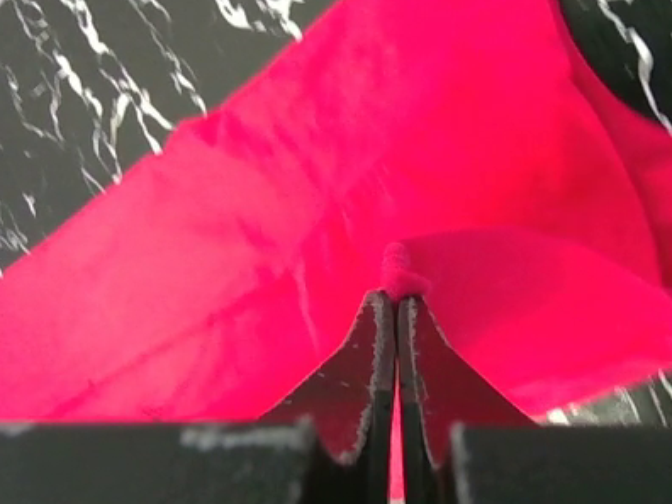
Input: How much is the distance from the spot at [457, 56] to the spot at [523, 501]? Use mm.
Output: My estimate is 308 mm.
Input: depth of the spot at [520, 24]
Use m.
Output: 0.295 m.
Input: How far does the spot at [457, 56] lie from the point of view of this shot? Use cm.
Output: Estimated at 31.6 cm.
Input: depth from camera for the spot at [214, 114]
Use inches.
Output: 15.6 in.
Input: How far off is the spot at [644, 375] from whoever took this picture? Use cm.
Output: I'd estimate 29.1 cm.
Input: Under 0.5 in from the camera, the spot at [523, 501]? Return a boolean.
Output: false
